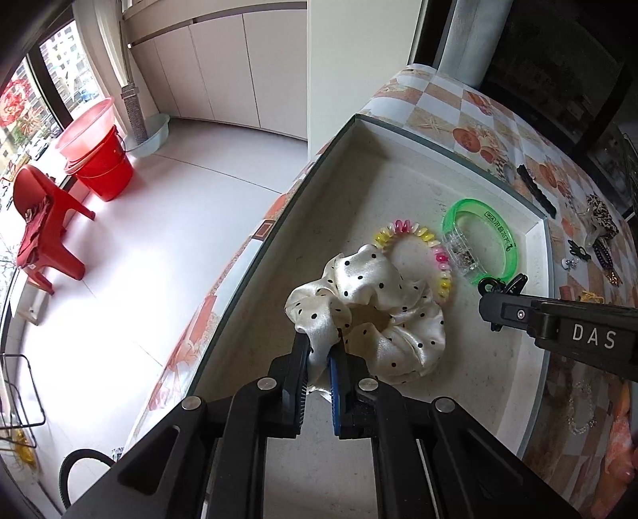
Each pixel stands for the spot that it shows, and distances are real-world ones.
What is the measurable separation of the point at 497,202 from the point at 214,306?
0.846ft

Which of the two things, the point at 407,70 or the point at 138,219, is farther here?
the point at 138,219

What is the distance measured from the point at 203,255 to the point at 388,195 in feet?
2.520

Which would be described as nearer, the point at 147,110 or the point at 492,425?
the point at 492,425

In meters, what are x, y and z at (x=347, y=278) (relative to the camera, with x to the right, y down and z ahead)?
(0.012, 0.002, 0.118)

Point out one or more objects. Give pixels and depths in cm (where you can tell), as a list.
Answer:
- cream polka-dot scrunchie (375, 315): 12.0 cm
- white tray (399, 132): 17.7 cm
- bracelet (419, 248)
- bangle (483, 240)

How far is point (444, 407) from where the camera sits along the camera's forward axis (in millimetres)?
62

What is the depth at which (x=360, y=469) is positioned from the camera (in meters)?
0.114

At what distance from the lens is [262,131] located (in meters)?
1.014

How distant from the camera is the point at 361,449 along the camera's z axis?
12.0 cm

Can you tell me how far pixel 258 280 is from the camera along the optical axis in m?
0.134

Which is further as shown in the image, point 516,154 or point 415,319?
point 516,154

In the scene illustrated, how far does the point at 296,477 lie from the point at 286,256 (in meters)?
0.144

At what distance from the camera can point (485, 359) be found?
14.2cm

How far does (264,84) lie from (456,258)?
923 mm

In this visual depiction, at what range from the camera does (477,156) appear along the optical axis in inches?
8.93

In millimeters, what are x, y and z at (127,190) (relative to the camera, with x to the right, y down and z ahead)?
(-984, -416, 905)

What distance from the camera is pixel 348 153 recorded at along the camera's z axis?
199 millimetres
